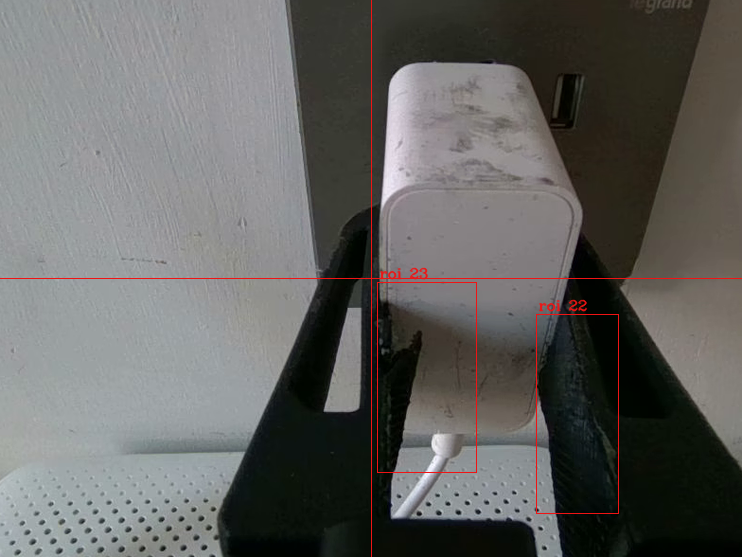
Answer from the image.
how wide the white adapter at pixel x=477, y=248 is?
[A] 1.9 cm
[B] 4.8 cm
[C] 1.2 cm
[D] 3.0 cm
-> D
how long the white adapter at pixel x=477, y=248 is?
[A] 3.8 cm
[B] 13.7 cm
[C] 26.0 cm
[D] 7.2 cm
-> D
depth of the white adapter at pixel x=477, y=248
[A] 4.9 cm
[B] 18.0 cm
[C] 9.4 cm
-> C
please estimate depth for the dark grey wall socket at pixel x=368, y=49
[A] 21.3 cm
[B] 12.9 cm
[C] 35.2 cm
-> B
